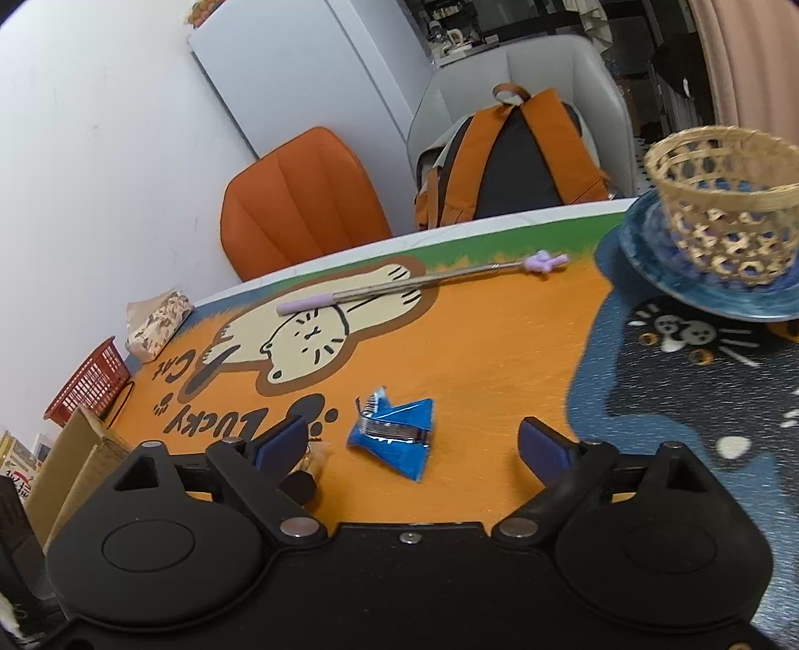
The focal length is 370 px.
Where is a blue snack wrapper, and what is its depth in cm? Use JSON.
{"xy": [395, 434], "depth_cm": 19.1}
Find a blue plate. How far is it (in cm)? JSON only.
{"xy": [644, 238], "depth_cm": 20.1}
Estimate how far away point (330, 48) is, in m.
0.760
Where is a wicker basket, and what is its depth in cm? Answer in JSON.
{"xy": [717, 211], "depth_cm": 13.2}
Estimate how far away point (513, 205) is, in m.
0.533
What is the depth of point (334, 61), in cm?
78.9
